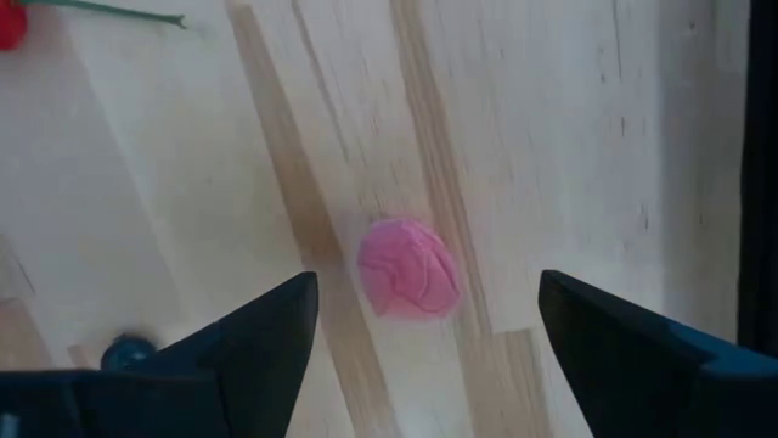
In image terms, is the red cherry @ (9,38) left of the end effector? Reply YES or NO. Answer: YES.
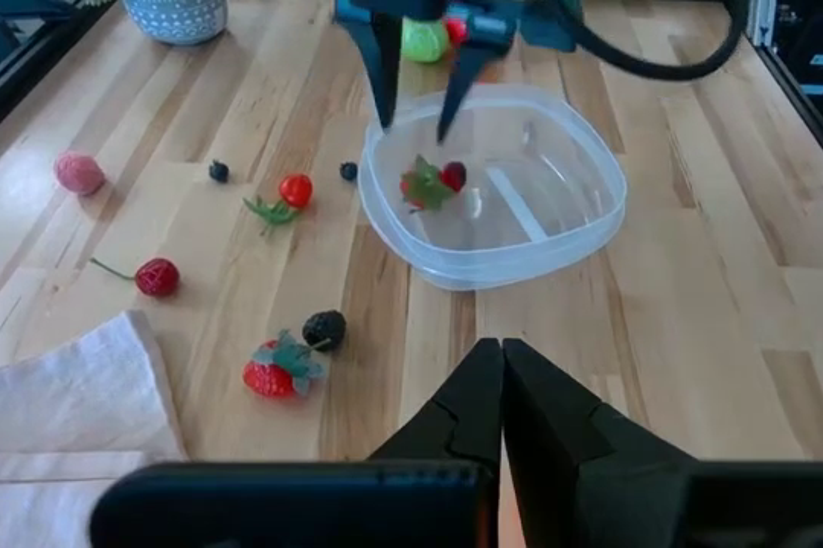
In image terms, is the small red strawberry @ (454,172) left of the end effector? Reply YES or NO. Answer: YES.
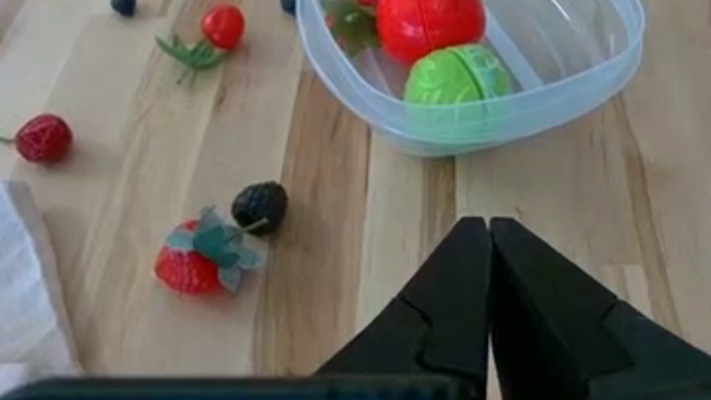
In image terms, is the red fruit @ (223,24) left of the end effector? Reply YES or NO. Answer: YES.
